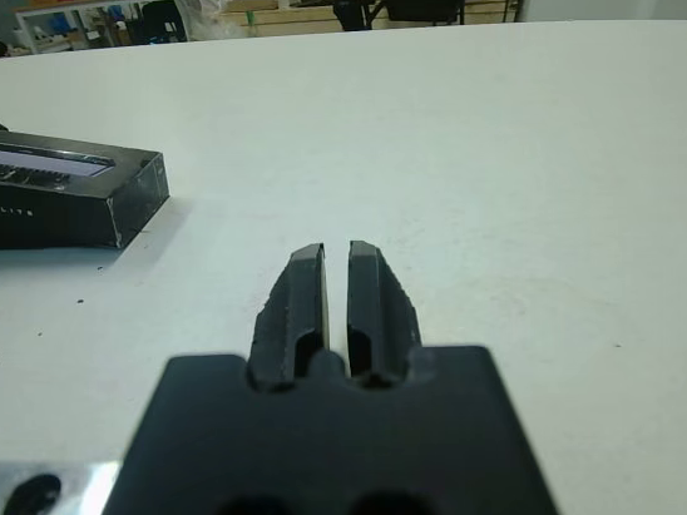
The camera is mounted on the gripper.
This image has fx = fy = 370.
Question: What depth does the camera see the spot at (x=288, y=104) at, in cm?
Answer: Somewhere near 33.2 cm.

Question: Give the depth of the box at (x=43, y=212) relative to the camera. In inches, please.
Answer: Maybe 6.2 in.

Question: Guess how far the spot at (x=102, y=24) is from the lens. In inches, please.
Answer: The camera is 141.9 in from the spot at (x=102, y=24).

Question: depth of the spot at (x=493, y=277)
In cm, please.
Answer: The depth is 14.2 cm.

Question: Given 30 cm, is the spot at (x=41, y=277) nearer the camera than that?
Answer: Yep

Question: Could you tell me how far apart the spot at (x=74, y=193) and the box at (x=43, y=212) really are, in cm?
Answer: Straight line: 1.9 cm.

